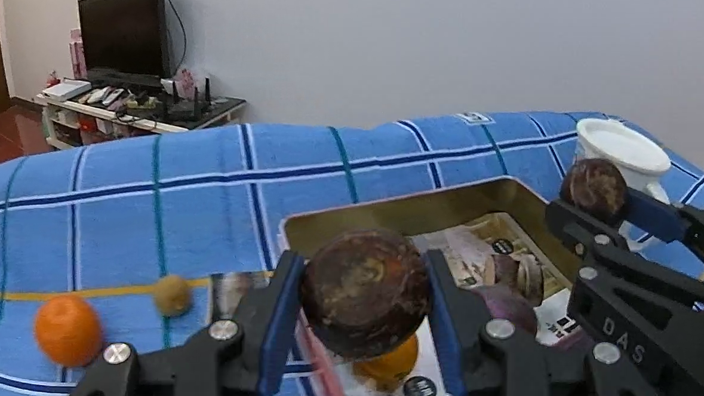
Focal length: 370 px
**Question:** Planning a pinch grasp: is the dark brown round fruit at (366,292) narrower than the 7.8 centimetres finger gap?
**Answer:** yes

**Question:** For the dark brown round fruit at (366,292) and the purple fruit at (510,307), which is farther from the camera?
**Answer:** the purple fruit

